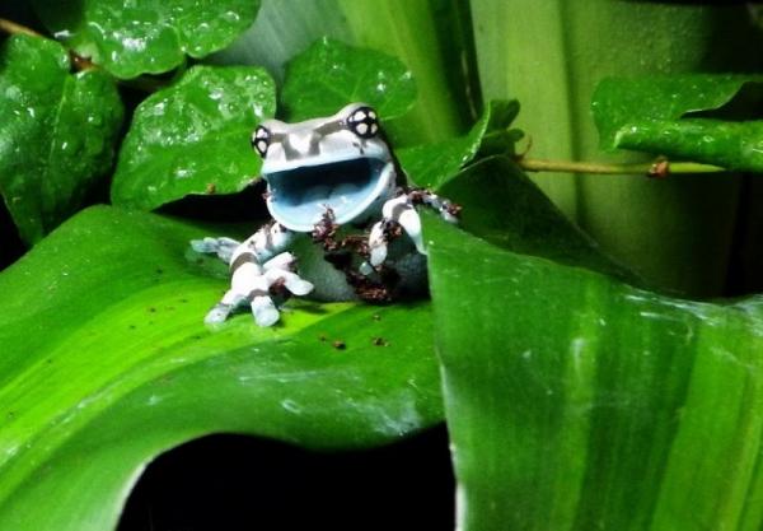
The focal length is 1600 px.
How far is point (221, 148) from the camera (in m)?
0.311
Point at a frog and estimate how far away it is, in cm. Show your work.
Position in the image: (328, 214)
Opposite edges: (209, 324), (394, 158)
Size in the image = √((394 − 209)² + (324 − 158)²) = 249 px
True size ≈ 4.3 cm
Depth = focal length × true size ÷ size in the image = 1600 × 4.3 ÷ 249 = 27.6 cm
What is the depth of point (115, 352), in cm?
25.6
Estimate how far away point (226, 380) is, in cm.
23.9
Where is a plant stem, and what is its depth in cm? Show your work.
Position in the image: (617, 169)
Opposite edges: (518, 164), (726, 169)
Size in the image = √((726 − 518)² + (169 − 164)²) = 208 px
True size ≈ 3.9 cm
Depth = focal length × true size ÷ size in the image = 1600 × 3.9 ÷ 208 = 30.0 cm
